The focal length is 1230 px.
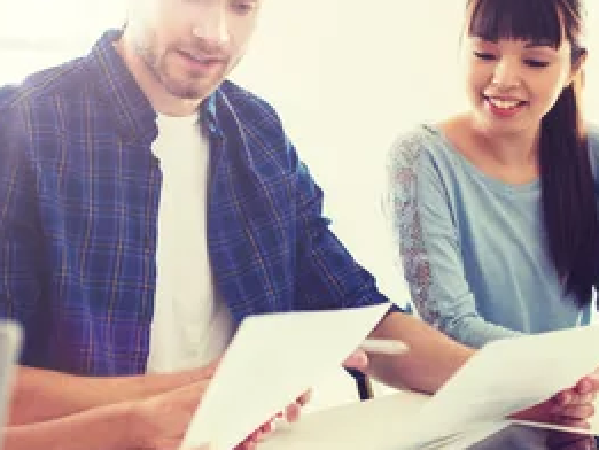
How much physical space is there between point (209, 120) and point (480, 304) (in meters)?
0.64

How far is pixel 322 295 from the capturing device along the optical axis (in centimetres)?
201

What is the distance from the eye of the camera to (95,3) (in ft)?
12.0

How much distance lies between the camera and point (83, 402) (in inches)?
58.8

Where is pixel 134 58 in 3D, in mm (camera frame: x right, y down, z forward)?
(-252, -254, 1852)

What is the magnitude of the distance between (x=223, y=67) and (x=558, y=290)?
807 millimetres

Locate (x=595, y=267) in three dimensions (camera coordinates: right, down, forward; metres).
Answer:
(0.52, 0.07, 2.24)

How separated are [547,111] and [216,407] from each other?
1341mm

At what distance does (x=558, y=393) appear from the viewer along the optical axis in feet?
5.15

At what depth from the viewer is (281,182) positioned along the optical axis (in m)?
1.97

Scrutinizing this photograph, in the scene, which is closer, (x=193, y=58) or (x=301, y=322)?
(x=301, y=322)

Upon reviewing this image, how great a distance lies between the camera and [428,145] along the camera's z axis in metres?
2.23

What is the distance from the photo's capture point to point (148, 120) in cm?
182

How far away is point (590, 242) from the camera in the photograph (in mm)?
2231

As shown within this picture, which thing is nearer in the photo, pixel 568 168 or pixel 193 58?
pixel 193 58

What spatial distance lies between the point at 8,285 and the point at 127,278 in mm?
187

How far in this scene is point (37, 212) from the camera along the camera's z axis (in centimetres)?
171

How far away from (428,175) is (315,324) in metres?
1.06

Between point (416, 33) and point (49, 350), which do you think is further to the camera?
point (416, 33)

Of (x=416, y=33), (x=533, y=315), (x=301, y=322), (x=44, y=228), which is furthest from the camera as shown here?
(x=416, y=33)

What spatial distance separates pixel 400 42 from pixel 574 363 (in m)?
2.14

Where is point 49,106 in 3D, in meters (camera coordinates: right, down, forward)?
(-0.36, -0.17, 1.76)

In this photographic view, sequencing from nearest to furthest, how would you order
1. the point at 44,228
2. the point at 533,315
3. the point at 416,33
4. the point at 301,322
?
the point at 301,322
the point at 44,228
the point at 533,315
the point at 416,33
